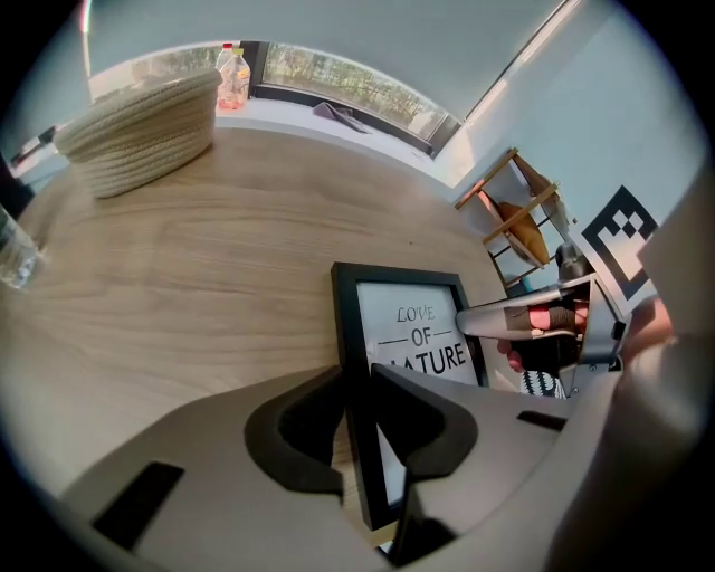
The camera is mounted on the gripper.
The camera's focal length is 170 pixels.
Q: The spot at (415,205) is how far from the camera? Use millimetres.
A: about 248 millimetres
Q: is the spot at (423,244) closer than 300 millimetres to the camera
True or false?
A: true
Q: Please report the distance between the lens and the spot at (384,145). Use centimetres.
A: about 58.6 centimetres
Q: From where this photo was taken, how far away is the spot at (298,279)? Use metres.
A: about 0.125 metres
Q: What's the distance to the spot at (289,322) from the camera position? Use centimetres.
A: about 11.0 centimetres
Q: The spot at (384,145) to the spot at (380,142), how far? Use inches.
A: about 1.1 inches
